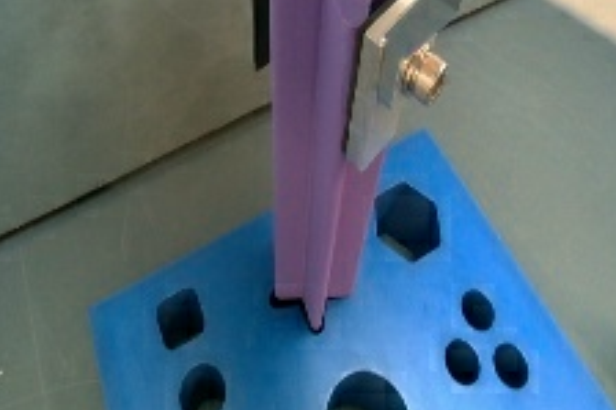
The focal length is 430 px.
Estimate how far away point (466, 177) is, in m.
0.345
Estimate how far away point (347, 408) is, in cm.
25.5
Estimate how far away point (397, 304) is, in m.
0.239
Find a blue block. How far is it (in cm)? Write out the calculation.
Pixel: (488, 383)
Edges: (94, 330), (556, 330)
Size in the image = 556 - 94 = 462 px
True size ≈ 25.0 cm
Distance from the camera = focal length · true size / size in the image = 430 · 25.0 / 462 = 23.3 cm
